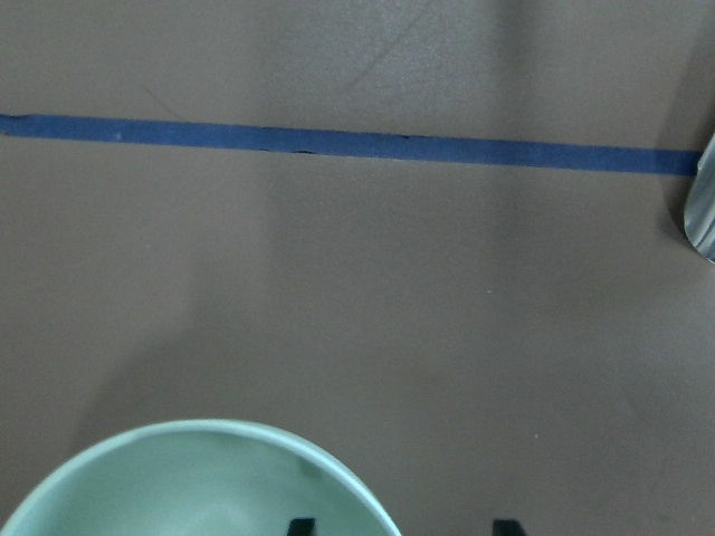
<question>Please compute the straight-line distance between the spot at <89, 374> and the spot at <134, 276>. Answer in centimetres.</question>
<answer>4.3cm.</answer>
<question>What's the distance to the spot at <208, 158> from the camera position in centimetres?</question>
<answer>21.1cm.</answer>
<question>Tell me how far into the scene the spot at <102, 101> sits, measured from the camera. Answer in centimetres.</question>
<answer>21.3cm.</answer>
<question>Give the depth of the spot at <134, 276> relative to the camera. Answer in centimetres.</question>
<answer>20.9cm.</answer>
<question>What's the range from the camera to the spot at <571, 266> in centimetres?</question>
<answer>20.4cm.</answer>
